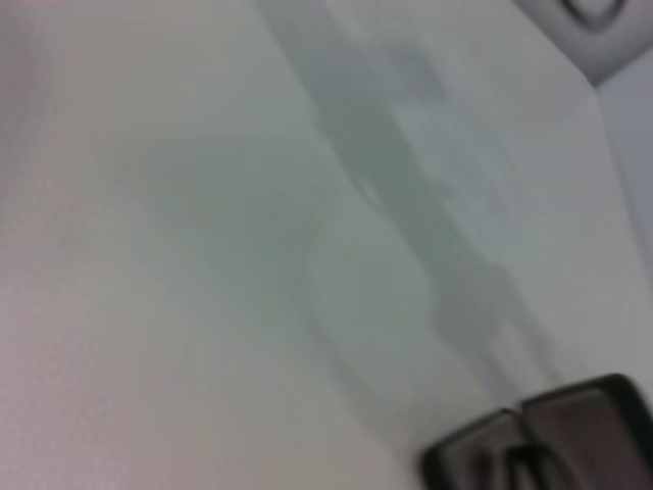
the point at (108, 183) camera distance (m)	0.23
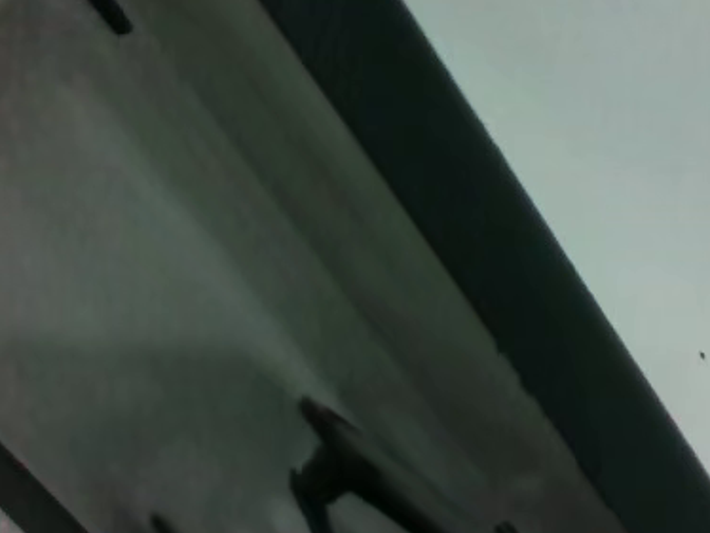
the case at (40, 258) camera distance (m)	0.19
